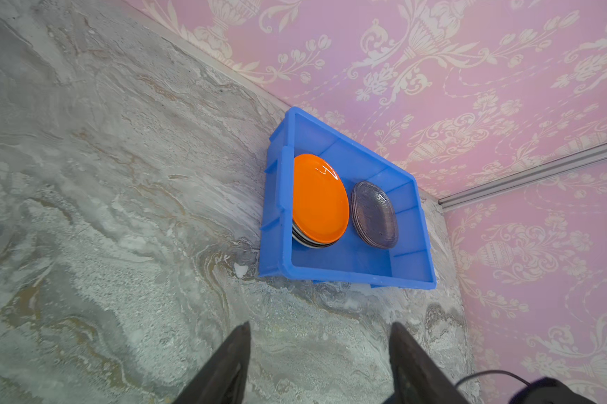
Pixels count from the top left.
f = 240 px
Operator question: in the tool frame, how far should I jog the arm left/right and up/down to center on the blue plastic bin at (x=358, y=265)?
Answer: Right by 8.2 cm; down by 23.8 cm.
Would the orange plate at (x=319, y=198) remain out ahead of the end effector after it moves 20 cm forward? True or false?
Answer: True.
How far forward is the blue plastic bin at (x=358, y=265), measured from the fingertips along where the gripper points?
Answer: 31.2 cm.
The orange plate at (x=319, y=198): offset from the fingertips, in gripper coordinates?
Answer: Right by 0.4 cm; down by 9.9 cm; forward by 32.1 cm.
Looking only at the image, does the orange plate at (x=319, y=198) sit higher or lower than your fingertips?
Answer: Higher.
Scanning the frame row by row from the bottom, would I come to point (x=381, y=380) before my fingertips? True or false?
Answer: True.
